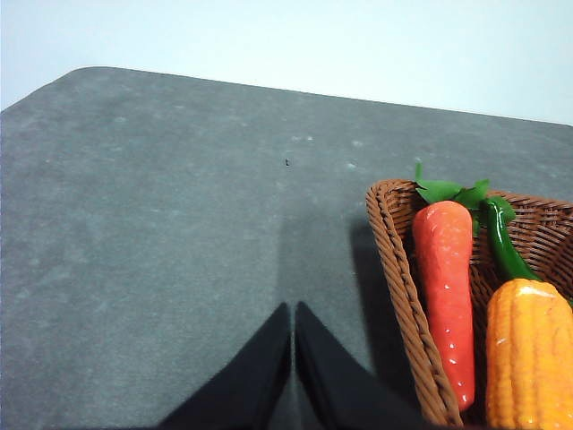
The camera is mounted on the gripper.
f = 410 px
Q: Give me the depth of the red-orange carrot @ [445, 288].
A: Roughly 25.4 centimeters.
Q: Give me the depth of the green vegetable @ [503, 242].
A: Roughly 30.6 centimeters.
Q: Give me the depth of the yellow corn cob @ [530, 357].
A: Roughly 20.2 centimeters.
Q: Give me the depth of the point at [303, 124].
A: Roughly 59.6 centimeters.
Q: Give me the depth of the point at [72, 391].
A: Roughly 21.6 centimeters.
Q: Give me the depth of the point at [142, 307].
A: Roughly 27.1 centimeters.
